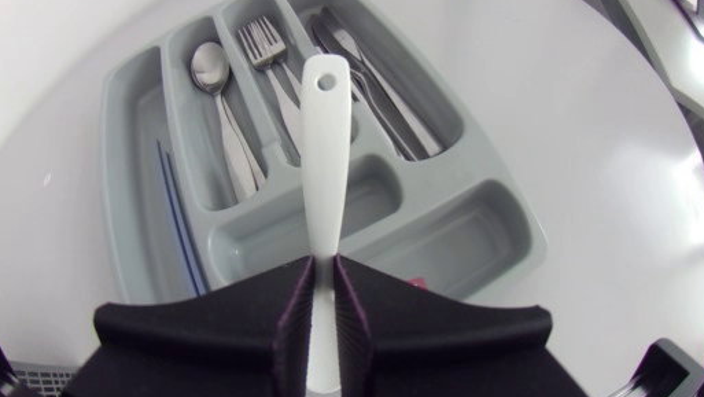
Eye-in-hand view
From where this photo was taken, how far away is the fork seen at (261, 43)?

The depth is 29.1 cm.

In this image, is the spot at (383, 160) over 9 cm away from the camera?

yes

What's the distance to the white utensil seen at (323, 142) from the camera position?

9.2 cm.

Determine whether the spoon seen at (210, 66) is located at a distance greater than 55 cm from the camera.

no

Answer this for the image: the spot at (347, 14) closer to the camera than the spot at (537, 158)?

no

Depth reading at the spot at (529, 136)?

I'd say 23.7 cm.

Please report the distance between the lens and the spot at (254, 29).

About 29.2 cm.

